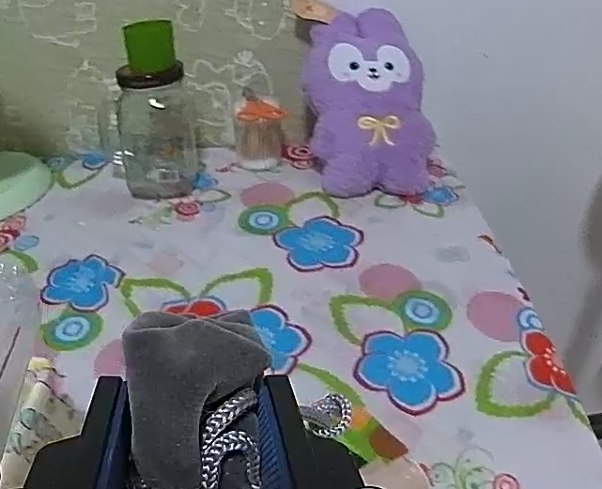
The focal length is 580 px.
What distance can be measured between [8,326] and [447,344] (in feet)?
1.12

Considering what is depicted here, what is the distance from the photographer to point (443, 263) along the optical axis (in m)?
0.52

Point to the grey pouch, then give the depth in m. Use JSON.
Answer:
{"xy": [187, 364], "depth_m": 0.105}

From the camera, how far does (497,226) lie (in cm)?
83.5

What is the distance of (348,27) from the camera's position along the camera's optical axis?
0.63 metres

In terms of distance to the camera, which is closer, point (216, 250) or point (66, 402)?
point (66, 402)

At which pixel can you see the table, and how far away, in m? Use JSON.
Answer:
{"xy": [431, 280], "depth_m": 0.495}

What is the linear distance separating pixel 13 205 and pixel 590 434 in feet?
1.98

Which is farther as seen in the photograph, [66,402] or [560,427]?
[560,427]

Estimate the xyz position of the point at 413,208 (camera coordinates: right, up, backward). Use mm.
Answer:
(118, 37, -596)

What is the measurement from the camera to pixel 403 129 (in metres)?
0.60

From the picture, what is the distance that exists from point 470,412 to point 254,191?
0.35 meters

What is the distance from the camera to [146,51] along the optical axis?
21.16 inches

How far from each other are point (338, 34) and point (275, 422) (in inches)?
23.21

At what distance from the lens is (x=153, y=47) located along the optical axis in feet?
1.76

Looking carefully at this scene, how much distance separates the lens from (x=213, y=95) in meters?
0.70

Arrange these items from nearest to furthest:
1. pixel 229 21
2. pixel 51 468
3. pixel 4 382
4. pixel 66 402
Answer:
pixel 51 468
pixel 4 382
pixel 66 402
pixel 229 21

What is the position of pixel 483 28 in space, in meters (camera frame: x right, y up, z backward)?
(0.241, 0.270, -0.679)

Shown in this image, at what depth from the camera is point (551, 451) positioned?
13.34 inches
